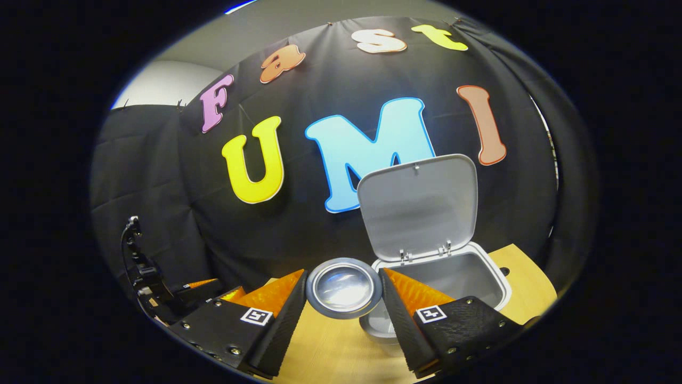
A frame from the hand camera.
> Does the spot at pixel column 328, row 278 lie farther from the camera than the spot at pixel column 421, row 296? True or false?
true
> Need depth of the spot at pixel column 388, row 138 from the camera. I need it in centimetres. Digits only.
40.8
> Camera-to-spot at pixel column 266, row 79 range? I need it in centimetres. Digits only.
47.0
> From the camera, how far is the spot at pixel column 395, row 168? I need it in centimetres. Digits only.
22.3
